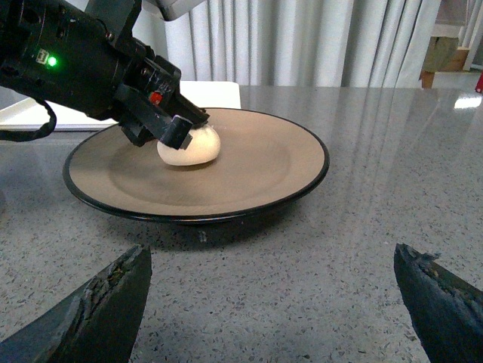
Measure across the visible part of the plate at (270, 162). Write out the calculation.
Real span ≈ 20.5 cm
Opposite edges: (70, 190), (324, 145)
Span in the image = √((324 − 70)² + (190 − 145)²) = 258 px
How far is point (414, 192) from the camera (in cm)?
29.6
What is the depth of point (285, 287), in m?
0.193
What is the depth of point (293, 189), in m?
0.211
